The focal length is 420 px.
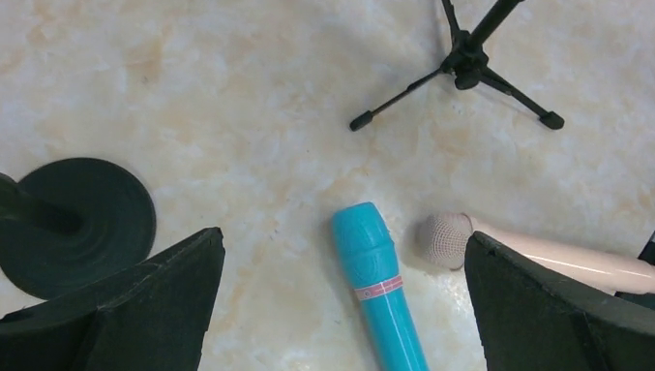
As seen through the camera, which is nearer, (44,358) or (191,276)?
(44,358)

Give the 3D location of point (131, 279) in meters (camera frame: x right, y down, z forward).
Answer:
(-0.046, 0.022, 0.098)

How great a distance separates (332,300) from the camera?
0.341 metres

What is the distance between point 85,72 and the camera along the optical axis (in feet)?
1.176

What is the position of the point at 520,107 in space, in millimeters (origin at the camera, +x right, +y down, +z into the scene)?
(196, -79, 418)

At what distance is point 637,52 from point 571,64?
3.64 inches

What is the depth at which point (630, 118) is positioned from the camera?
435mm

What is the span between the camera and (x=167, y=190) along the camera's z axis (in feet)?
1.128

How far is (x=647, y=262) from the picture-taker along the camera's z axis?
0.391m

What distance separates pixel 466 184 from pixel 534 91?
13.4cm

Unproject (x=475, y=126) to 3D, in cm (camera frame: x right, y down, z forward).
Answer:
(14.4, -5.7, 40.3)

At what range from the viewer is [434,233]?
327 millimetres

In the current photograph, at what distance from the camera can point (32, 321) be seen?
7.2cm

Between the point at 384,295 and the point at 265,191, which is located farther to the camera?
the point at 265,191

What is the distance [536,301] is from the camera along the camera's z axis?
0.301 ft

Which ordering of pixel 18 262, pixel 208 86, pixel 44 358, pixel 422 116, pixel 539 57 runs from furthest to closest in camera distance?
pixel 539 57 → pixel 422 116 → pixel 208 86 → pixel 18 262 → pixel 44 358

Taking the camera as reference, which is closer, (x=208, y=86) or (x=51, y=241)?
(x=51, y=241)

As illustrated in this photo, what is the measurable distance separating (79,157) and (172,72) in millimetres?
105

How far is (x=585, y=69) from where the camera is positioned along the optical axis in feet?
1.453

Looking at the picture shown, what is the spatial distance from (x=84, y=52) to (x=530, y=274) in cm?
39.2

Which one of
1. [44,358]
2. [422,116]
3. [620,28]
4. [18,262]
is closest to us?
[44,358]

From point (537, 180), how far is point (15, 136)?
457 mm

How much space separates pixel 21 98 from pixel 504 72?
1.449ft
